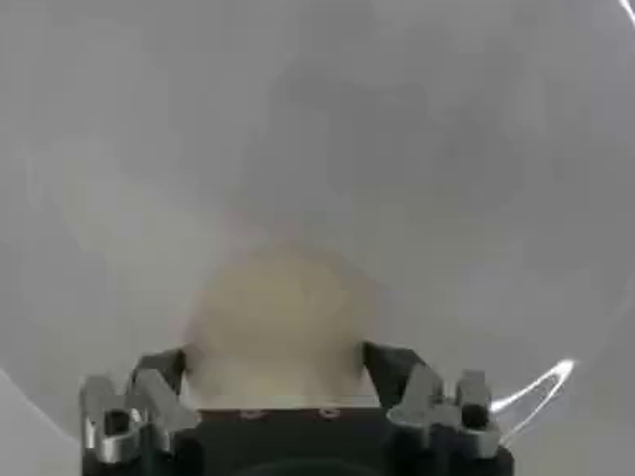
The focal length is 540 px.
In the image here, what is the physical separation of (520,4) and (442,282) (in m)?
0.126

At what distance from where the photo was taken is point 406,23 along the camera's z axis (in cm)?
23.8

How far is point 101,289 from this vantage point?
21.7 cm

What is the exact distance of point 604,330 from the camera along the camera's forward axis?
0.271 metres

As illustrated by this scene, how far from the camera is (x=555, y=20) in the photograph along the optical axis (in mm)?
246

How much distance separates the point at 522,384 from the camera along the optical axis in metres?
0.264

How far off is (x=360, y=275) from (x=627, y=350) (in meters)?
0.138

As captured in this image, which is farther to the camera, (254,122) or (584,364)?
(584,364)

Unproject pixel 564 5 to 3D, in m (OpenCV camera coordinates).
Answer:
(0.106, -0.101, 0.245)

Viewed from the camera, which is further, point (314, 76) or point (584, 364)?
point (584, 364)

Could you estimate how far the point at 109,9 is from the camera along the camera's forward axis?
0.208 meters

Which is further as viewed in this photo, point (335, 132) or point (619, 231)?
point (619, 231)

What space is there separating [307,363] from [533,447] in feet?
0.458

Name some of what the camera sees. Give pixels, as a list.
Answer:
- bun [277, 317]

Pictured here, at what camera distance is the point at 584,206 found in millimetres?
260

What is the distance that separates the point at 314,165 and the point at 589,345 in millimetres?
157

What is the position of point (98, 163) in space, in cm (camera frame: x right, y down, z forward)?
(-9.1, -3.1, 21.3)

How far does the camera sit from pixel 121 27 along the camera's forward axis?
21.0 cm
